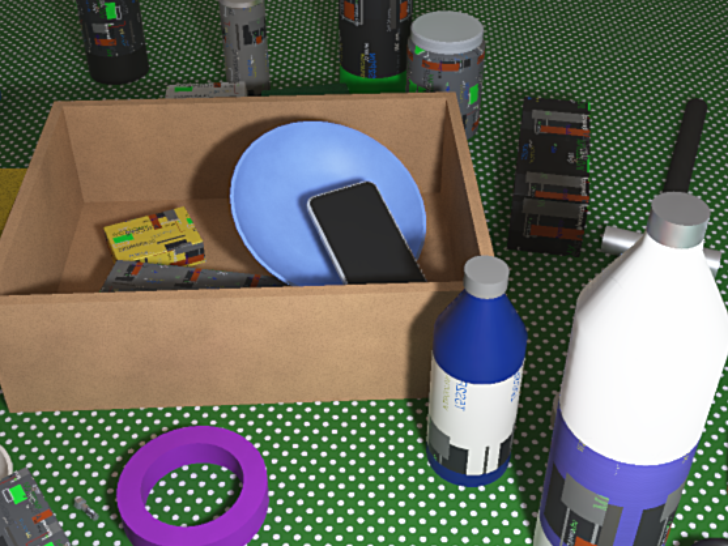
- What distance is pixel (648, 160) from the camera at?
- 109.9 cm
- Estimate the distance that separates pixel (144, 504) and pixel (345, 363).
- 18.9 cm
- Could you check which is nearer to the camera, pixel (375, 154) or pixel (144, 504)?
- pixel (144, 504)
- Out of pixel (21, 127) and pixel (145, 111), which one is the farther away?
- pixel (21, 127)
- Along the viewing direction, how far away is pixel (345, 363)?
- 79.6 cm
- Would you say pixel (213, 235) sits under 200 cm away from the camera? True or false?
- true
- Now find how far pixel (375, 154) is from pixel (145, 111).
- 23.6 cm
